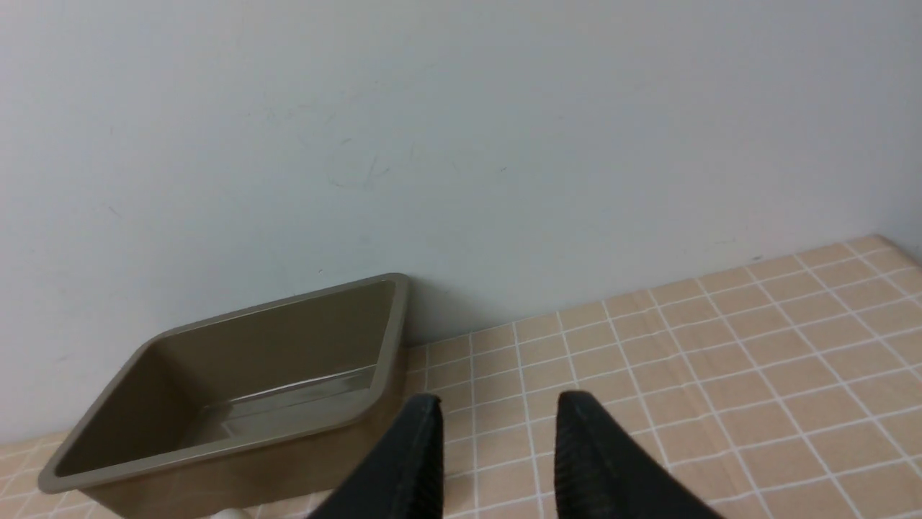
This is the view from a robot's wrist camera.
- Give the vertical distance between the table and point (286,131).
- about 25.8 cm
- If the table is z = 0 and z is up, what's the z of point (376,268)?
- about 9.8 cm
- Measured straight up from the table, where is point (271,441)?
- about 8.6 cm
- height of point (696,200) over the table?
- about 8.2 cm
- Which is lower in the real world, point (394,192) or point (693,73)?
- point (394,192)
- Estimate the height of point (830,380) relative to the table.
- about 0.0 cm
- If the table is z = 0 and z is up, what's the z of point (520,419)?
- about 0.0 cm
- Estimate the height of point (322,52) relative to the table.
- about 31.4 cm
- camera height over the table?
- about 36.8 cm
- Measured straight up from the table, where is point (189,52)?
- about 34.6 cm
